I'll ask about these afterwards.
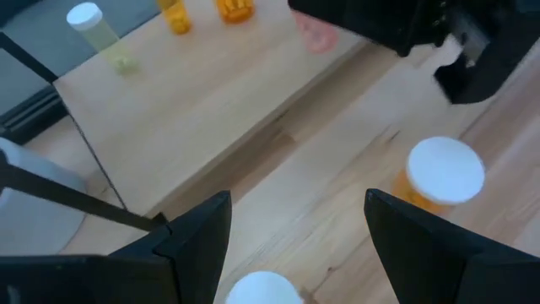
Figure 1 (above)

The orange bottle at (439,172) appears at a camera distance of 172 millimeters.
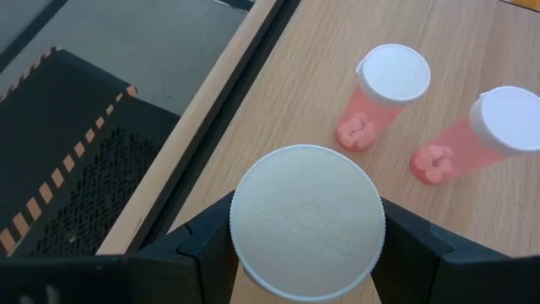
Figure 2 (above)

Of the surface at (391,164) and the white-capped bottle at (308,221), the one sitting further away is the surface at (391,164).
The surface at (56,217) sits 451 millimeters from the camera.
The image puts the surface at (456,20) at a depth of 190 millimeters.
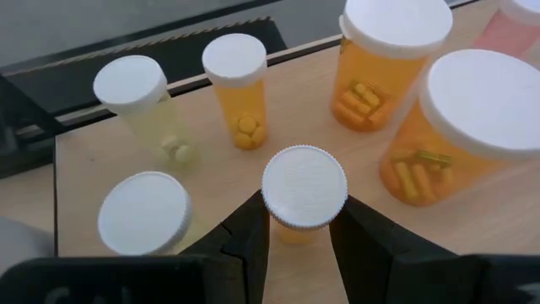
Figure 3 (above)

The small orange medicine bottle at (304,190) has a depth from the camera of 84 millimeters.
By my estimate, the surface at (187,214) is 81 millimeters from the camera.
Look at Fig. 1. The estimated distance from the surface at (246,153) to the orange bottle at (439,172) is 165 millimeters.
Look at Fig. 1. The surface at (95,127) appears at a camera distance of 251 millimeters.
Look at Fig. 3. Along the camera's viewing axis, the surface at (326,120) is 170 millimeters out.
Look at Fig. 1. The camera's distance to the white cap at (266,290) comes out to 154 millimeters.
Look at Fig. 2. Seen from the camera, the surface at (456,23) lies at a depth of 189 millimeters.
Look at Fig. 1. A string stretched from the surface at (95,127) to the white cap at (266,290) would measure 214 millimeters.
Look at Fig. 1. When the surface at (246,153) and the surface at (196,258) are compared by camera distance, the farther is the surface at (246,153).
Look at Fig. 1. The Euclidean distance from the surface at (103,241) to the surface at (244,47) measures 228 millimeters.
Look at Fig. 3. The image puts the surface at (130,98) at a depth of 102 millimeters.
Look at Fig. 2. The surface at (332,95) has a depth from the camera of 169 millimeters.
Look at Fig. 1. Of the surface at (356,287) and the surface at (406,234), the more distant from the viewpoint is the surface at (356,287).
